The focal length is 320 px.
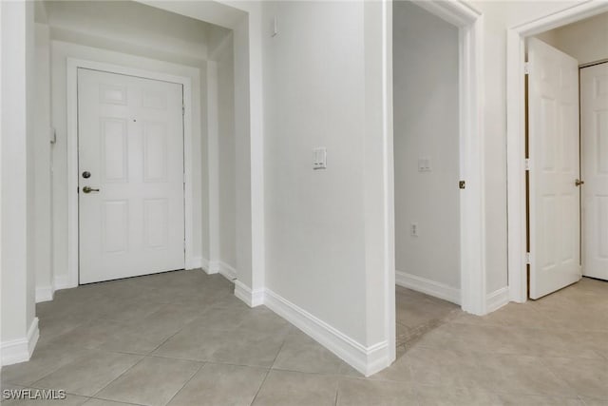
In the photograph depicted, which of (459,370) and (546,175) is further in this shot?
(546,175)

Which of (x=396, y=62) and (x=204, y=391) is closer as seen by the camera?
(x=204, y=391)

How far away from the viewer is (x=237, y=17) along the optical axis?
234cm

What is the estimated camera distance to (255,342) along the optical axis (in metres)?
1.78

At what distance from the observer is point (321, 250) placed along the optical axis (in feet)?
5.89

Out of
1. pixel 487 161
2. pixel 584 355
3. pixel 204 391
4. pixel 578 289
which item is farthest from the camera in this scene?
pixel 578 289

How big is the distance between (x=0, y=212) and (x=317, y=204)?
1.58 m

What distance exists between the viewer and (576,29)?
306cm

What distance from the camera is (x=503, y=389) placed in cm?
135

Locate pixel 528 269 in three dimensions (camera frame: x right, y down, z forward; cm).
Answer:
(170, 50, 240)

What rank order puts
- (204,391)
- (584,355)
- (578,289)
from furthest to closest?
(578,289) > (584,355) > (204,391)

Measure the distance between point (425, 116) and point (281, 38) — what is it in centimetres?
128

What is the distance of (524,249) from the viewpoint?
7.78 feet

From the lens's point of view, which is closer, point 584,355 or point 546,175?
point 584,355

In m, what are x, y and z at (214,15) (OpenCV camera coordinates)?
(-0.65, -1.36, 2.30)

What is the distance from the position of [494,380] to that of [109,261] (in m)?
3.13

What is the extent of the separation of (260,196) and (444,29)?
6.17ft

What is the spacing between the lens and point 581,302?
2.35 metres

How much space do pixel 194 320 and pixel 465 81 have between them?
2.43 metres

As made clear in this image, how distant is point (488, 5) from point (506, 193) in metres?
1.34

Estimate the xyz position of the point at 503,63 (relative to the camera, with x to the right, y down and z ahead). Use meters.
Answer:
(1.46, -1.03, 2.33)

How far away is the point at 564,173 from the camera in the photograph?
2639 mm

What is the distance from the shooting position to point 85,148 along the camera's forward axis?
2873 mm
